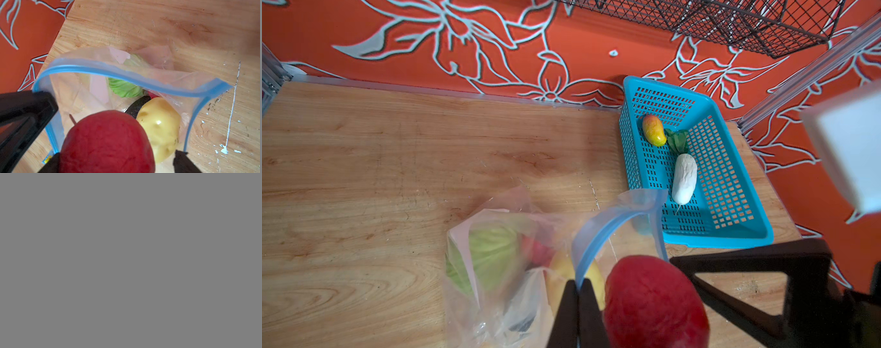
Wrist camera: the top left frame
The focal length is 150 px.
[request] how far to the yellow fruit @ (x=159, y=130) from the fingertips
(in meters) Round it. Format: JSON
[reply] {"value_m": 0.13}
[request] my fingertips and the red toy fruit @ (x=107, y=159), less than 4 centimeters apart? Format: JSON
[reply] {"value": true}
